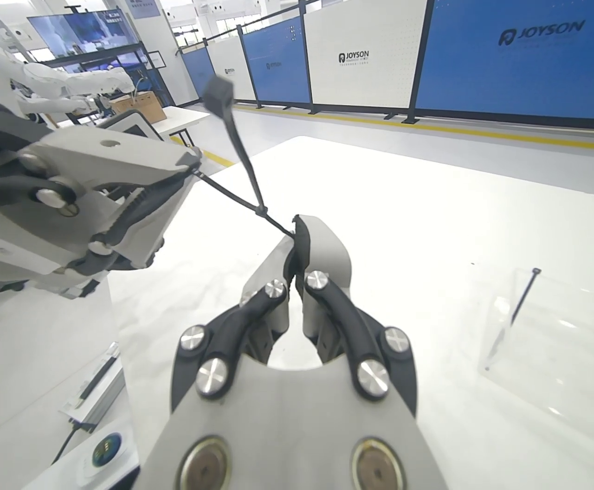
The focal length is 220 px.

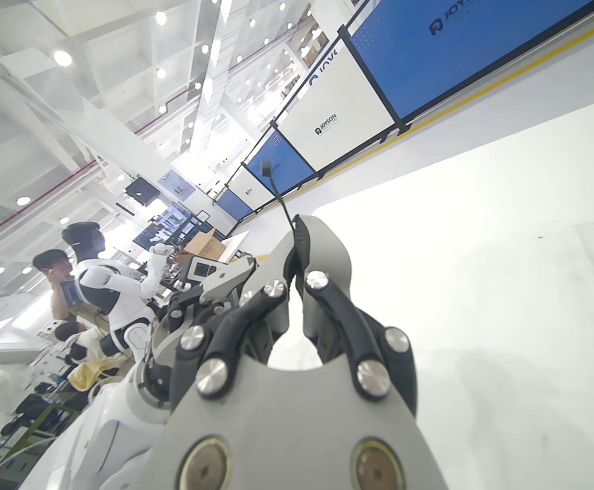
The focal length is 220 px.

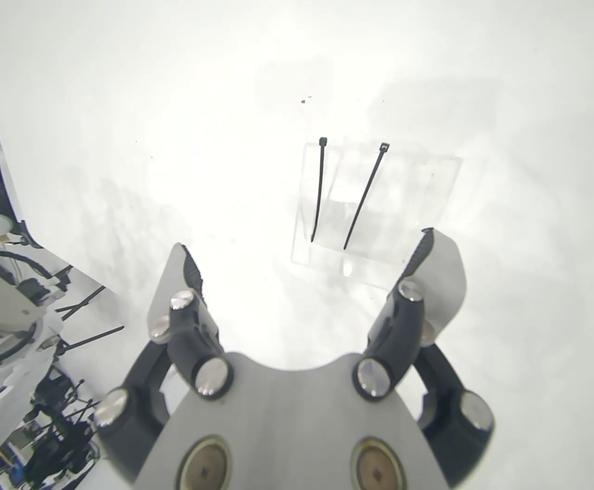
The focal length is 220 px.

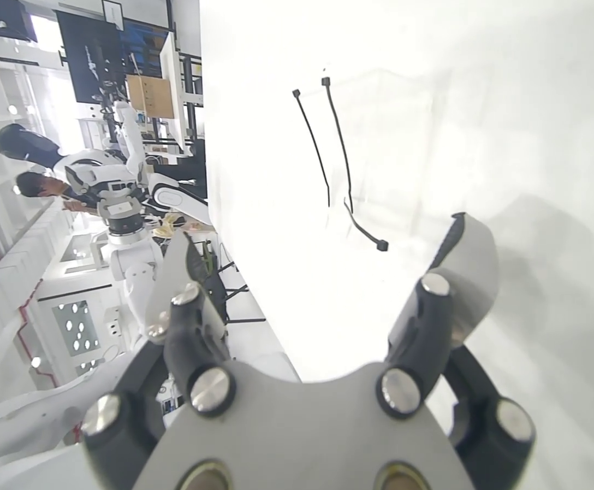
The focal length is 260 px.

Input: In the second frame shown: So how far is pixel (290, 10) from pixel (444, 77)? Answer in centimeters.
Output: about 498.1 cm
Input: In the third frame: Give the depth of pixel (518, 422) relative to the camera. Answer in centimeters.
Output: about 18.2 cm
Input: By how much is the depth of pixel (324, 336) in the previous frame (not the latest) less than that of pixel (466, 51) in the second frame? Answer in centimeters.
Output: 136.4 cm
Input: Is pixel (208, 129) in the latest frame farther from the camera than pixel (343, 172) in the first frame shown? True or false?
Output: true
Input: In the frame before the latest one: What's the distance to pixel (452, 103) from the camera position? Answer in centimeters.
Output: about 13.4 cm
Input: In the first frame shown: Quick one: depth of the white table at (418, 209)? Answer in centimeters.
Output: about 32.8 cm
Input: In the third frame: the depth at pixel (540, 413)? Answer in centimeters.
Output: about 17.3 cm
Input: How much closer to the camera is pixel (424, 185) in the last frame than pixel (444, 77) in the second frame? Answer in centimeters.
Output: 163.5 cm
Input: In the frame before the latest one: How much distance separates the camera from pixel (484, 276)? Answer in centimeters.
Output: about 16.0 cm
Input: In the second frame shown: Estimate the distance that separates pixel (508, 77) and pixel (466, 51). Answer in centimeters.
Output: about 36.3 cm
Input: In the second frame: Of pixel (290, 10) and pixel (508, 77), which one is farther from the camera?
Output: pixel (290, 10)
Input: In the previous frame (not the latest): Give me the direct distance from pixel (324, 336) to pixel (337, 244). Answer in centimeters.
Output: about 10.9 cm
